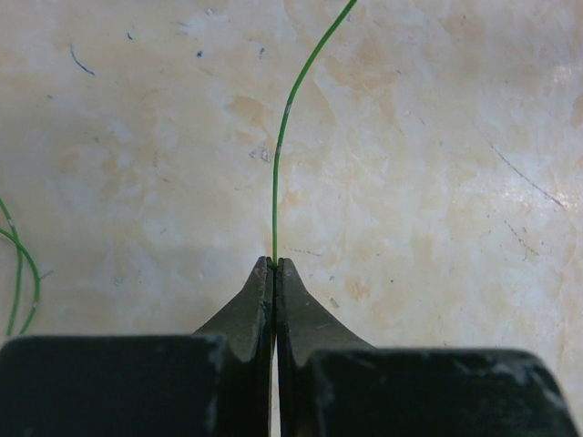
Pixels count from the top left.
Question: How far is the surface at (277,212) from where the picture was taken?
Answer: 20.8 centimetres

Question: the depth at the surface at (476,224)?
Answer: 24.4 centimetres

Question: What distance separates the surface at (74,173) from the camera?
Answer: 18.1 centimetres

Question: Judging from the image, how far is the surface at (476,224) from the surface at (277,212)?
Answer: 12.6 centimetres

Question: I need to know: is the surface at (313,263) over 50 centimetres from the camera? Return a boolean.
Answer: false

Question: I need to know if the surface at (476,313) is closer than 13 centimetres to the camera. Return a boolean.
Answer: false

